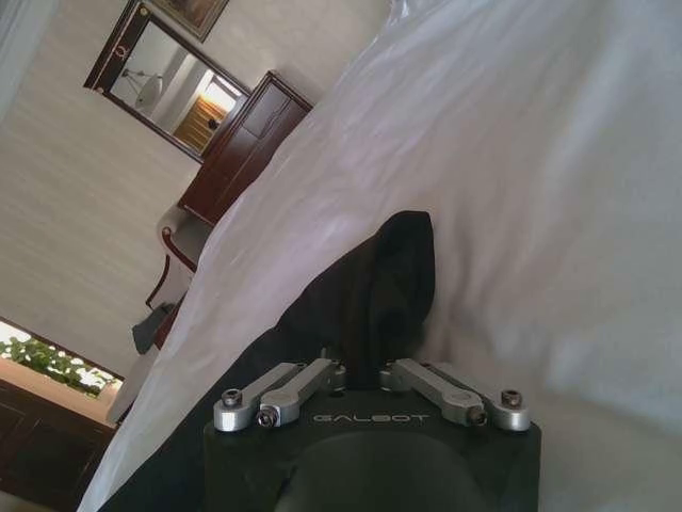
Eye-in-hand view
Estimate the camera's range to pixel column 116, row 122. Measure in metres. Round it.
3.2 meters
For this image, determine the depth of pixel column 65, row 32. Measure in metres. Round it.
2.9 meters
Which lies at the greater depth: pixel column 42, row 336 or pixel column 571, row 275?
pixel column 42, row 336
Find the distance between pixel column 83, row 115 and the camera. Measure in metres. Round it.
3.2 meters
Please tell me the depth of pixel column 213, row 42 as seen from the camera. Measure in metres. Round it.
3.0 meters
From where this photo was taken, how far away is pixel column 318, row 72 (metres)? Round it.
3.2 meters
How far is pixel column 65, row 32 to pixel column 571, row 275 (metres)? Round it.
3.8 meters
